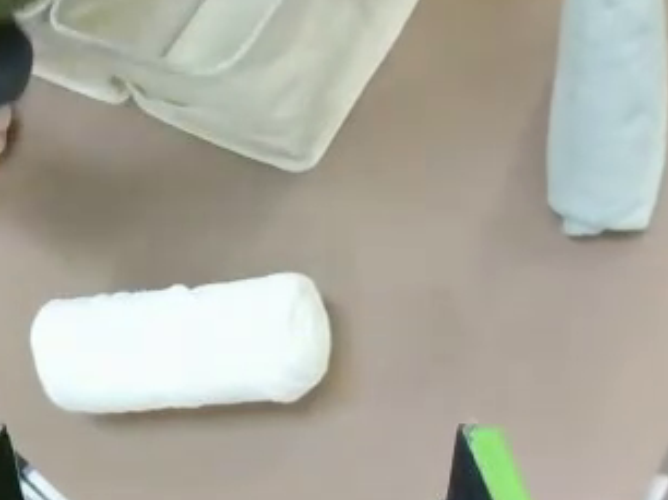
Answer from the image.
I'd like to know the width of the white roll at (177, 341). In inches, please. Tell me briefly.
In reality, the white roll at (177, 341) is 3.4 inches wide.
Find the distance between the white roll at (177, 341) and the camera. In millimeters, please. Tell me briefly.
The white roll at (177, 341) lies at roughly 524 millimeters from the camera.
